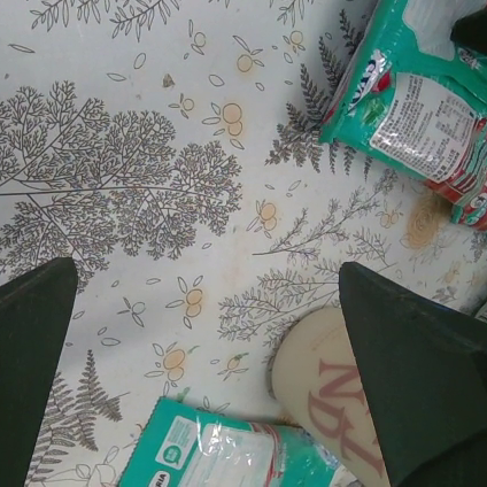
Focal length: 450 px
Question: Compute the distance from the fingertips to the teal-and-white candy bag at pixel (190, 447). In centimeters, please. Number only.
Answer: 15.0

